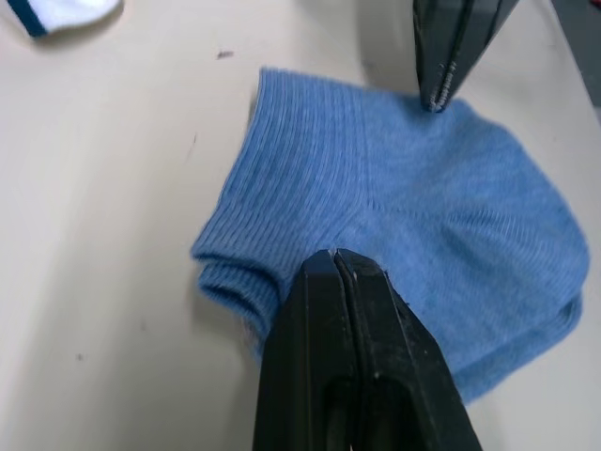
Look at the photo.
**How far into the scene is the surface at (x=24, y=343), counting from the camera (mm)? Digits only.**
114

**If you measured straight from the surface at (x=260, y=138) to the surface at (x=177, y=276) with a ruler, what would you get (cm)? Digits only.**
5.2

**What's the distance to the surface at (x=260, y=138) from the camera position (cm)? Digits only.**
11.8

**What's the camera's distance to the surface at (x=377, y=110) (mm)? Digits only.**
131

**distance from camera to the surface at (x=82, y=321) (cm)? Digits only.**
11.7

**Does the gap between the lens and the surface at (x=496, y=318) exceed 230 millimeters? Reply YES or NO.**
NO

